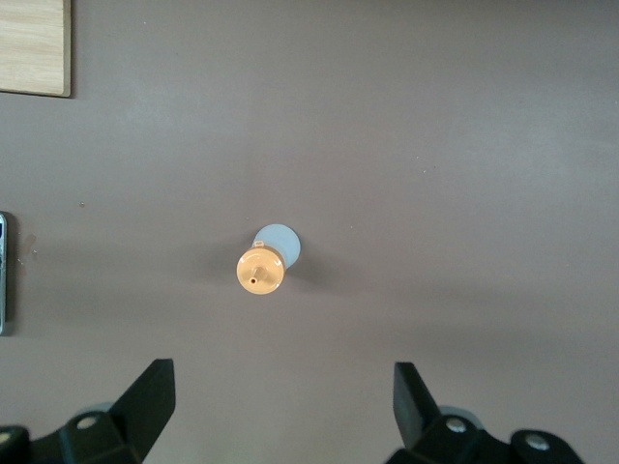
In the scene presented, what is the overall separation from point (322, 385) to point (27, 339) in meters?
0.490

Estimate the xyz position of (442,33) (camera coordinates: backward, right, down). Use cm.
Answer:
(-52.1, 18.3, -28.1)

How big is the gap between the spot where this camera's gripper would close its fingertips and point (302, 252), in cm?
41.0

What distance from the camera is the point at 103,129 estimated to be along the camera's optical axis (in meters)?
0.555

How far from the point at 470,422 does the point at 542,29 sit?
1.963 ft

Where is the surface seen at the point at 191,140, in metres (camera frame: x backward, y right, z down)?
(-0.553, -0.178, -0.138)

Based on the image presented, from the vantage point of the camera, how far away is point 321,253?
57.2 centimetres

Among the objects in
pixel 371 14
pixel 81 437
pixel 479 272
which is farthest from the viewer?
pixel 479 272

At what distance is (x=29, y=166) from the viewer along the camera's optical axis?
1.861 ft

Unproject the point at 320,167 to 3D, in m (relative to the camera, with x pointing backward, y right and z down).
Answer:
(-0.553, 0.013, -0.097)

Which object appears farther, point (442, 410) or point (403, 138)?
point (442, 410)

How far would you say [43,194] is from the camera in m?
0.573

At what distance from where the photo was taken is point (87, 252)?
1.918 feet

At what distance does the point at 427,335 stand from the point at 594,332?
259 mm

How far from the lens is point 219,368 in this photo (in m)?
0.606

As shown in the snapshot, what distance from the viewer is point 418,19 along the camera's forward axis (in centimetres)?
51.9

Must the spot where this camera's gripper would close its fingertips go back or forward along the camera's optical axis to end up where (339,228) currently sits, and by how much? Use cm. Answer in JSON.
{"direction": "forward", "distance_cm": 40.2}

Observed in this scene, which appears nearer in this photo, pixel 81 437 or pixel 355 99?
pixel 81 437

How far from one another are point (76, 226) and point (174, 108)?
0.790 feet

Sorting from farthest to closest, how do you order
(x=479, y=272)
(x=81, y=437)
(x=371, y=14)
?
(x=479, y=272), (x=371, y=14), (x=81, y=437)

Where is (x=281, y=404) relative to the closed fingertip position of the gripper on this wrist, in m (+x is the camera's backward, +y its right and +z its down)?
(-0.448, -0.038, 0.221)

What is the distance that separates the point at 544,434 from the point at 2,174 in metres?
0.730

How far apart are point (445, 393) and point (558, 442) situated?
565mm

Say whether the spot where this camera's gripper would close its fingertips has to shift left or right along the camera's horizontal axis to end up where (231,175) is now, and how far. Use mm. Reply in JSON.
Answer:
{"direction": "left", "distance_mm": 109}

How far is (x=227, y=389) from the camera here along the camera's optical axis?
61.1 centimetres

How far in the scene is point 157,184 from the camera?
56.5 centimetres
